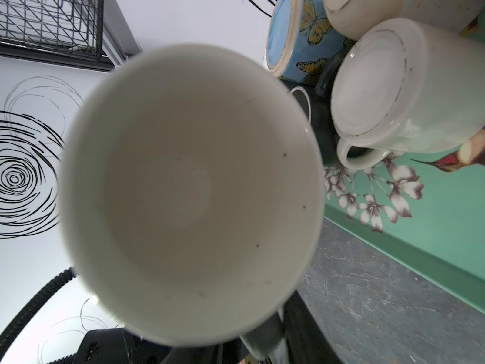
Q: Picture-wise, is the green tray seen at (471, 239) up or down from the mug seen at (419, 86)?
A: down
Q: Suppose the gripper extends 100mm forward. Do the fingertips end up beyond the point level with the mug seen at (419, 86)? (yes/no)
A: yes
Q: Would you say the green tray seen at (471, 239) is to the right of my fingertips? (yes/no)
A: yes
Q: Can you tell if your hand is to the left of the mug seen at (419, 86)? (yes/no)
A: yes
